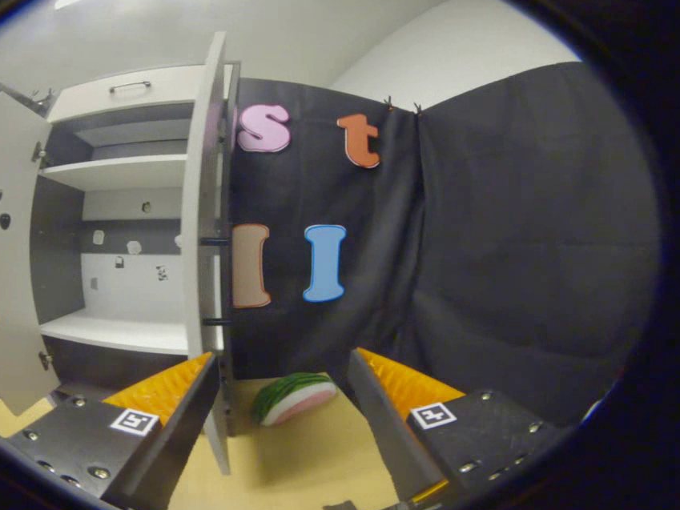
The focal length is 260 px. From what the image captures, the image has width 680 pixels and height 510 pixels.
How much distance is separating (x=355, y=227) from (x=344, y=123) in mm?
494

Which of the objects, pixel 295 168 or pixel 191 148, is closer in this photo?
pixel 191 148

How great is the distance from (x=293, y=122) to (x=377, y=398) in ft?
3.296

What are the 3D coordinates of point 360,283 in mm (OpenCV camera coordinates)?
(82, 125, 1015)

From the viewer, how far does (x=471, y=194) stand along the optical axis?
89.5 centimetres

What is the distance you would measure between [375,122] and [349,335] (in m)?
1.048

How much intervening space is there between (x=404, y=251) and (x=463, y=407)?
3.423 ft

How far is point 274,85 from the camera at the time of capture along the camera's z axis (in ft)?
2.699

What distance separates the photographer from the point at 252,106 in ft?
2.571

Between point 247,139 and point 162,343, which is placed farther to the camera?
point 247,139

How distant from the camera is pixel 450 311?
0.933 meters

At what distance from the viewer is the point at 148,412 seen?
0.061 meters

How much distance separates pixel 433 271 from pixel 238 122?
1004 millimetres

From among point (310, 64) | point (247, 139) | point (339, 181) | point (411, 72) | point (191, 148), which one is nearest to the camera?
point (191, 148)

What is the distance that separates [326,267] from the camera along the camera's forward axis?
95.1cm

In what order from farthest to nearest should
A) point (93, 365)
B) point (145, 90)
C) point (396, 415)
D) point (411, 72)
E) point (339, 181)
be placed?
point (411, 72)
point (339, 181)
point (93, 365)
point (145, 90)
point (396, 415)

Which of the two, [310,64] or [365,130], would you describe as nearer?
[365,130]

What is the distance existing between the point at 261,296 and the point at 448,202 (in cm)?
84.6

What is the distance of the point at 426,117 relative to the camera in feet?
3.504

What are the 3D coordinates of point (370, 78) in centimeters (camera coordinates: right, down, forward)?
(34.2, -153.5, 155.9)

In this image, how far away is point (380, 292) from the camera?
3.406 feet

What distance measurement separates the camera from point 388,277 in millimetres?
1047

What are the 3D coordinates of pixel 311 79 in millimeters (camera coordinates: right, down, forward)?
(-161, -1991, 2019)
